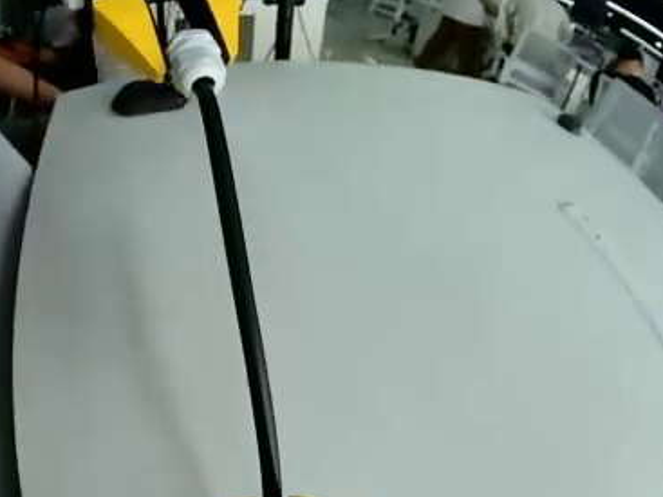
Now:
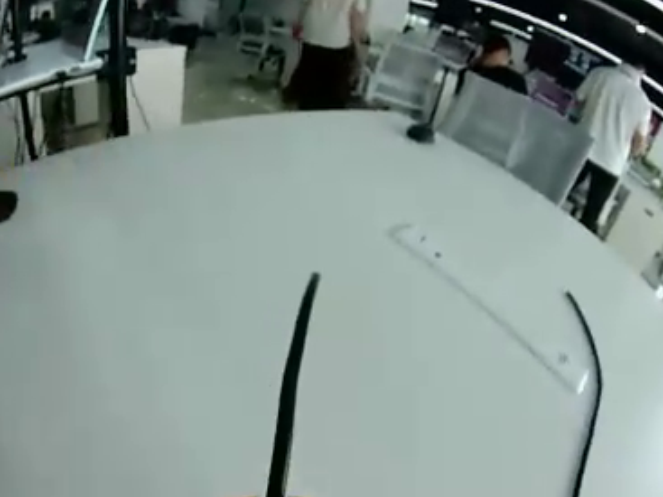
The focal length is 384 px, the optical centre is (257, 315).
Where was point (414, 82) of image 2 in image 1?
[549, 74]
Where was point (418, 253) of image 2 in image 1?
[582, 231]
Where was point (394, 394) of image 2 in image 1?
[575, 350]
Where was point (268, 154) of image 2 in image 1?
[441, 105]
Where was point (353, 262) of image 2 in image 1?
[534, 221]
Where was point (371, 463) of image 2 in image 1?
[559, 408]
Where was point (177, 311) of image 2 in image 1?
[386, 224]
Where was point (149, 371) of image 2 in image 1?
[363, 274]
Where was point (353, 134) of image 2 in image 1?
[511, 107]
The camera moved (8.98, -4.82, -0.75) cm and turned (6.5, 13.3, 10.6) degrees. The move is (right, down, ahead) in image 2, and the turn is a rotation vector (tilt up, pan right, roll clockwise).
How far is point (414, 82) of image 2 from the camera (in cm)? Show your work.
Same point in image 1: (549, 74)
Lens distortion: too large to triangulate
Estimated depth ≈ 238.0 cm
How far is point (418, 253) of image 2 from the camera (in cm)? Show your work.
Same point in image 1: (582, 231)
Lens distortion: too large to triangulate
Estimated depth ≈ 43.2 cm
